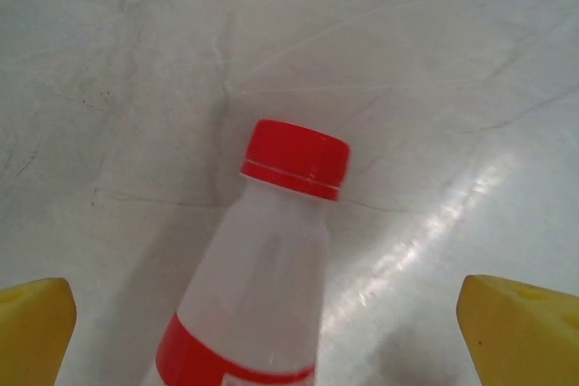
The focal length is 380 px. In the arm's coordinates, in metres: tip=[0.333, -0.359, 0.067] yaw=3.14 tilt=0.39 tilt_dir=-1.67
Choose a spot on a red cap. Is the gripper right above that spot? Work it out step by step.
Red cap: pixel (294, 157)
Where the gripper would land: (264, 288)
Gap right in the picture: about 0.009 m
Gap up in the picture: about 0.034 m
Picture right, in the arm's axes = (cos(yaw), sin(yaw)) = (cos(3.14), sin(3.14)) = (-1.000, 0.002)
Picture up, in the arm's axes = (-sin(yaw), cos(yaw)) = (-0.002, -1.000)
Move = gap right * picture right + gap up * picture up = 0.009 * (-1.000, 0.002) + 0.034 * (-0.002, -1.000) = (-0.009, -0.034) m
New position = tip + move = (0.333, -0.359) + (-0.009, -0.034) = (0.324, -0.393) m
Distance to move = sqrt((-0.009)^2 + (-0.034)^2) = 0.035 m
Lined up (within 0.02 m)? 0.035 >= 0.02, so no
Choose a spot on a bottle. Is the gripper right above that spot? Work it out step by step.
Bottle: pixel (244, 325)
Where the gripper would land: (264, 288)
Gap right in the picture: about -0.005 m
Gap up in the picture: about -0.008 m
Picture right, in the arm's axes = (cos(yaw), sin(yaw)) = (cos(3.14), sin(3.14)) = (-1.000, 0.002)
Picture up, in the arm's axes = (-sin(yaw), cos(yaw)) = (-0.002, -1.000)
Move = gap right * picture right + gap up * picture up = -0.005 * (-1.000, 0.002) + (-0.008) * (-0.002, -1.000) = (0.005, 0.008) m
New position = tip + move = (0.333, -0.359) + (0.005, 0.008) = (0.338, -0.351) m
Distance to move = sqrt(0.005^2 + 0.008^2) = 0.009 m
Lined up (within 0.02 m)? 0.009 < 0.02, so yes
